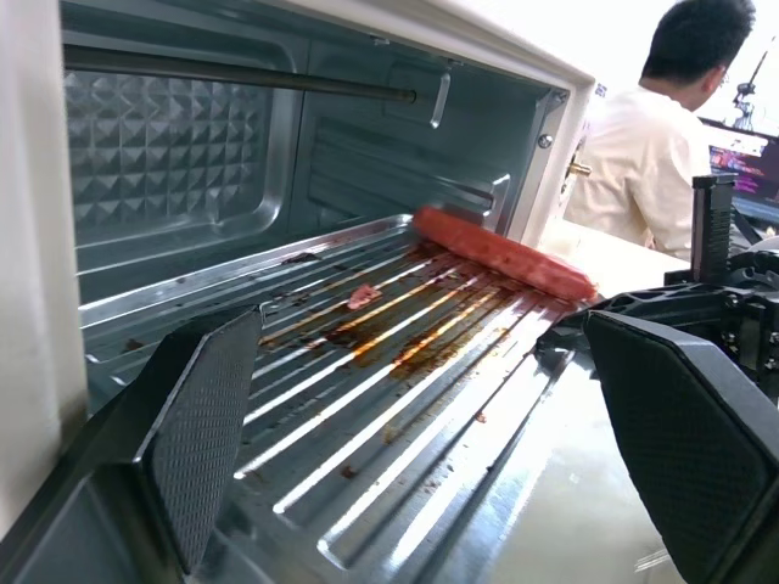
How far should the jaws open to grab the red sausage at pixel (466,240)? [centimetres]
roughly 2.2 cm
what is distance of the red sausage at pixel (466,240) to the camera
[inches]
roughly 13.4 in
